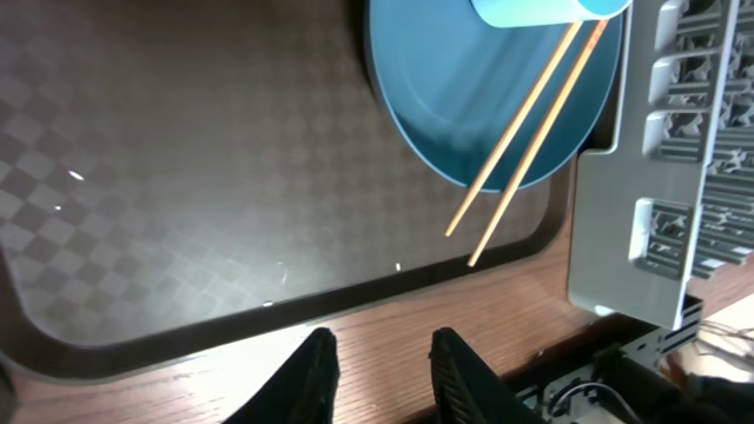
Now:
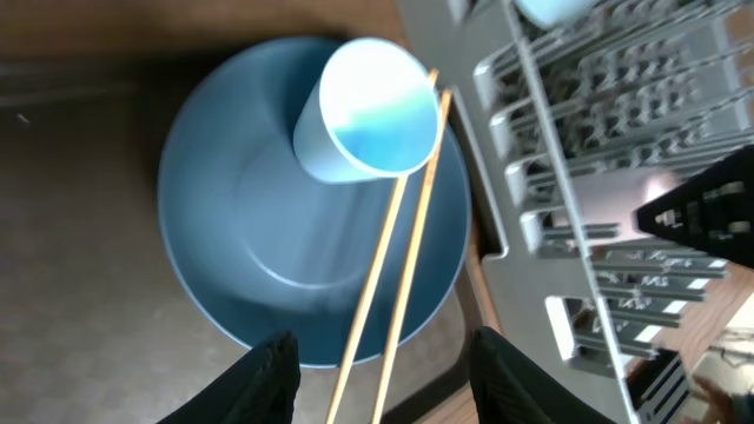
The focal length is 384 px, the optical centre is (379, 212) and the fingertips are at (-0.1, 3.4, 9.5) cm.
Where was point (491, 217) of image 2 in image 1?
[613, 111]
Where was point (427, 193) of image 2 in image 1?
[586, 56]
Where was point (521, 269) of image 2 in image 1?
[625, 166]
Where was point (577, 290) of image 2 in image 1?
[680, 196]
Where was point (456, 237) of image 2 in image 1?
[587, 116]
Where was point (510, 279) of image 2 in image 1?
[607, 174]
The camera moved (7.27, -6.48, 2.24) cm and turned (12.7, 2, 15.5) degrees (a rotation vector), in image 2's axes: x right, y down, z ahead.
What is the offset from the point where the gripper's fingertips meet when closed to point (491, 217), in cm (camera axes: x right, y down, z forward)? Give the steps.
In image 1: (613, 111)
Lens distortion: small
With the camera's turn undone = (613, 111) rotated by (-12.7, -2, -15.5) degrees = (563, 146)
Parallax in x = 563 - 491 = 72 px
Pixels from centre = 563 - 379 = 184 px
Depth = (focal length × move right - pixels from centre × move ahead) / parallax = (384 × 7.27 - 184 × 2.24) / 72 = (2791.68 - 412.16) / 72 = 2379.52 / 72 = 33.0 cm
Right of the camera = (x - centre x) × depth / focal length = (491 - 379) × 33.0 / 384 = 9.6 cm
Down from the camera = (y - centre y) × depth / focal length = (217 - 212) × 33.0 / 384 = 0.4 cm
From the fingertips = (right, down, depth) - fingertips = (9.6, 0.4, 33.0) - (-0.1, 3.4, 9.5) = (9.7, -3.0, 23.5) cm
Between the fingers? no
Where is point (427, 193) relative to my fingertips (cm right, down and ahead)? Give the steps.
In image 1: (586, 56)
Lens distortion: small
With the camera's turn undone = (586, 56) rotated by (-12.7, -2, -15.5) degrees = (521, 107)
Parallax in x = 521 - 427 = 94 px
Pixels from centre = 521 - 379 = 142 px
Depth = (focal length × move right - pixels from centre × move ahead) / parallax = (384 × 7.27 - 142 × 2.24) / 94 = (2791.68 - 318.08) / 94 = 2473.6 / 94 = 26.3 cm
Right of the camera = (x - centre x) × depth / focal length = (427 - 379) × 26.3 / 384 = 3.3 cm
Down from the camera = (y - centre y) × depth / focal length = (193 - 212) × 26.3 / 384 = -1.3 cm
From the fingertips = (right, down, depth) - fingertips = (3.3, -1.3, 26.3) - (-0.1, 3.4, 9.5) = (3.4, -4.7, 16.8) cm
Between the fingers? no
